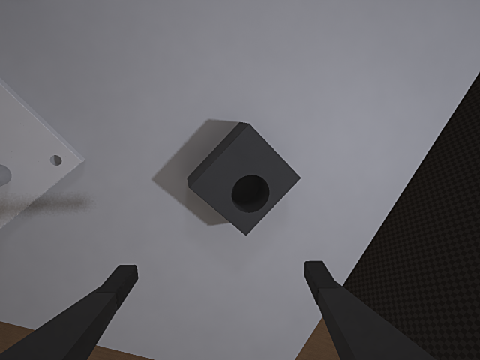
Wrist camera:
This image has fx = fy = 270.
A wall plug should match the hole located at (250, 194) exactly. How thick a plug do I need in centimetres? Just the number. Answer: 3.3
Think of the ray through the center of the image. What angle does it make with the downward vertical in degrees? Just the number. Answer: 19
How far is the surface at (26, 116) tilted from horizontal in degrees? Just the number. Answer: 1
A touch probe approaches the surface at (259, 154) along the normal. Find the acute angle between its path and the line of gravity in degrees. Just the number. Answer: 0
